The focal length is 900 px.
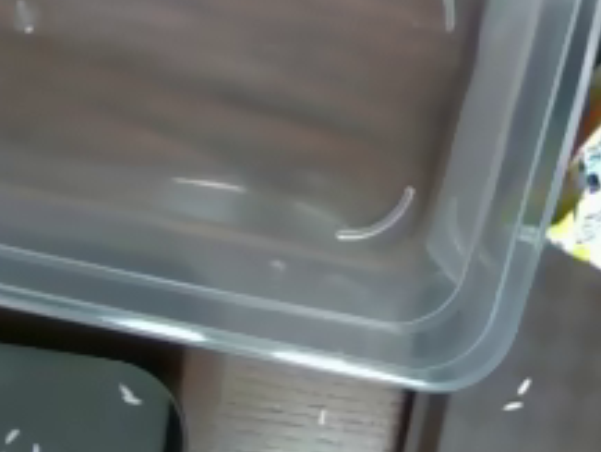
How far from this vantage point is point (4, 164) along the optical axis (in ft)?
1.032

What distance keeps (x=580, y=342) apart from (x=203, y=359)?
5.34 inches

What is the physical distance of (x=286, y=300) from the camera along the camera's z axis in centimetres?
26.3

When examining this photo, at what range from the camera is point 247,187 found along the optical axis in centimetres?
31.5

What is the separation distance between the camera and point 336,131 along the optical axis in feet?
1.019

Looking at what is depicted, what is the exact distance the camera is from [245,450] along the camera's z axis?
0.333m

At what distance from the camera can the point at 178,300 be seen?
9.40 inches

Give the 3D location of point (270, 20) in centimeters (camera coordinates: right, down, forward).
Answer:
(-1.0, -6.9, 30.4)

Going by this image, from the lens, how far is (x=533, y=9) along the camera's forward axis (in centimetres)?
23.5

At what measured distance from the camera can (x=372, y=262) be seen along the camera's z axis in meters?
0.317

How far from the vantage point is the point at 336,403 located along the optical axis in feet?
1.078

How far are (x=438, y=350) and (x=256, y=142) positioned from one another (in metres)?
0.114

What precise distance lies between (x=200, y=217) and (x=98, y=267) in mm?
70

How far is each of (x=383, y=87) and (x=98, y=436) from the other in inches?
6.37

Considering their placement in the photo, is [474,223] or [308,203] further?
[308,203]

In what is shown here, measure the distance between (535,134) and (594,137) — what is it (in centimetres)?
6.8

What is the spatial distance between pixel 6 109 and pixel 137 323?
118 millimetres

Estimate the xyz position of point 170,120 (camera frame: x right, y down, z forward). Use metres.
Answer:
(-0.044, -0.036, 0.311)

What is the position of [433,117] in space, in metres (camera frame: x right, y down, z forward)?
(0.046, -0.037, 0.309)
